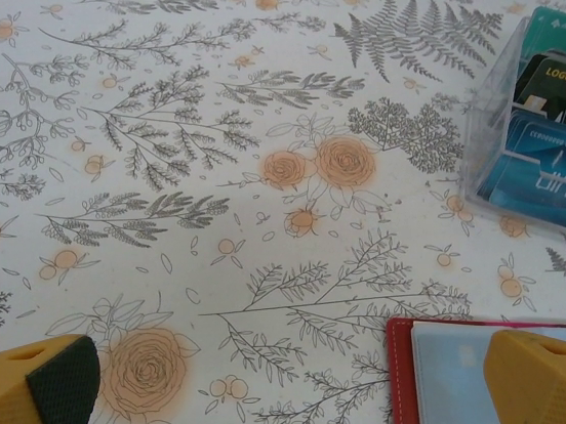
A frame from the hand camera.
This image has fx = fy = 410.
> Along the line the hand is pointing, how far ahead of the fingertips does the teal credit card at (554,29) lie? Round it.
roughly 21 cm
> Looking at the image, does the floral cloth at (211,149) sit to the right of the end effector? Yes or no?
no
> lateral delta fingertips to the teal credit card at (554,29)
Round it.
right 17 cm
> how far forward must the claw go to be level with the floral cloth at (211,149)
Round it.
roughly 19 cm
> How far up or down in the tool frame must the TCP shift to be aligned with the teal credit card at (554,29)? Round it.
up 6 cm
